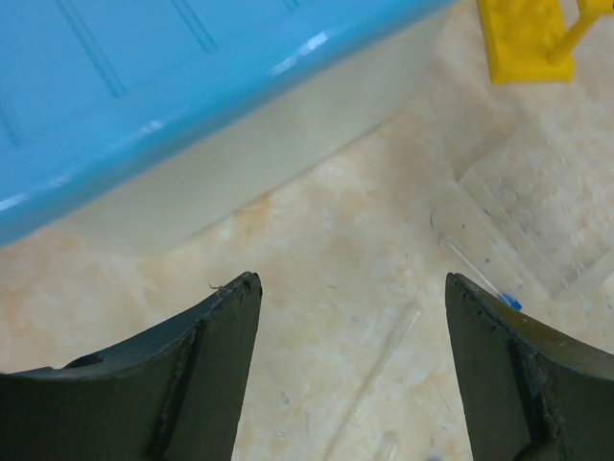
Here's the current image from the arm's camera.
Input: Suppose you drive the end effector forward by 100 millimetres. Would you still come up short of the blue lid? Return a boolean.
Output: false
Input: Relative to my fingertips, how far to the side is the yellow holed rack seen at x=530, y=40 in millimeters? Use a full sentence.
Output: The lateral shift required before the jaws line up with the yellow holed rack is 167 millimetres right.
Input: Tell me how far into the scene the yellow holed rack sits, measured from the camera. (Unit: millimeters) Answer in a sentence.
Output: The camera's distance to the yellow holed rack comes out to 388 millimetres.
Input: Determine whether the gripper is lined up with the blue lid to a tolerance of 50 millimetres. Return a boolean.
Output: false
